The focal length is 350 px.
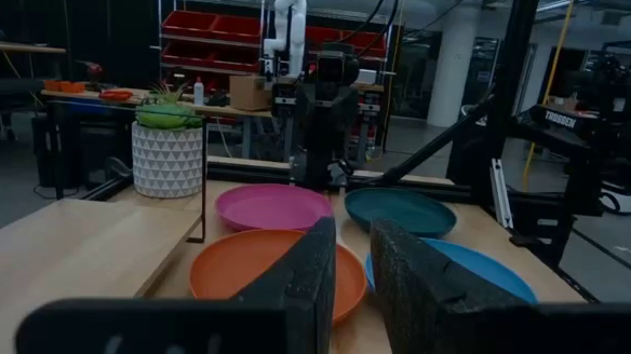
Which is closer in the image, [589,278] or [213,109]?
[589,278]

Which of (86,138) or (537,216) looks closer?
(537,216)

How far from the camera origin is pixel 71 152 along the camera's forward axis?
257.5 cm

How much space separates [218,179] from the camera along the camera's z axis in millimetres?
772

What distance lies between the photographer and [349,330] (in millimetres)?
370

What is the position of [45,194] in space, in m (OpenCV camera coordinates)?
(-1.979, 0.131, 2.605)

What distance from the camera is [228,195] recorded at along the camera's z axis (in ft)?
2.107

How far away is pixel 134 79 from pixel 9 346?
3995 millimetres

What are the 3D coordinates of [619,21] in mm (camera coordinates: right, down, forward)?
(3681, -1889, 4063)

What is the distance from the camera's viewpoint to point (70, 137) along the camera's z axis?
2546 millimetres

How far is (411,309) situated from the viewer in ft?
0.235

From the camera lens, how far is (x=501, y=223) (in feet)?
2.251

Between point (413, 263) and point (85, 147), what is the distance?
301.9cm

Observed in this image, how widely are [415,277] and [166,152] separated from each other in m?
0.625

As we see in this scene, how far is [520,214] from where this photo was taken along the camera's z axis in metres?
0.755

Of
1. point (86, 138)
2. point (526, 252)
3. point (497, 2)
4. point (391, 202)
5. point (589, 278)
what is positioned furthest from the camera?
point (497, 2)

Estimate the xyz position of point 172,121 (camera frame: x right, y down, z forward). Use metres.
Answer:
(-0.252, -0.098, 0.623)

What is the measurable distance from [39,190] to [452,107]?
4613 millimetres

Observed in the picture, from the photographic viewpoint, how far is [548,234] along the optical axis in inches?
30.45

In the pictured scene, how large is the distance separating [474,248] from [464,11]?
4.876 metres

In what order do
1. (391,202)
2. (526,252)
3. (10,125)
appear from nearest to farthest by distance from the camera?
(526,252) < (391,202) < (10,125)

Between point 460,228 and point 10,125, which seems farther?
point 10,125

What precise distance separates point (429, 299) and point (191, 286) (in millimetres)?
345
